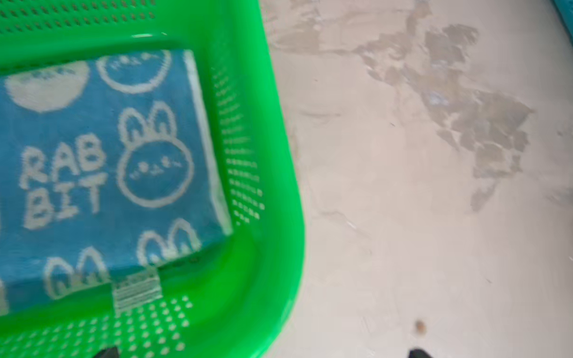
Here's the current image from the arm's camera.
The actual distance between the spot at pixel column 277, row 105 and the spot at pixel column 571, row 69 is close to 339 mm.
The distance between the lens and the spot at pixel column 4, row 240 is 188 mm.
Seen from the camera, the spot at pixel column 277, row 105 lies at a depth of 167 mm.
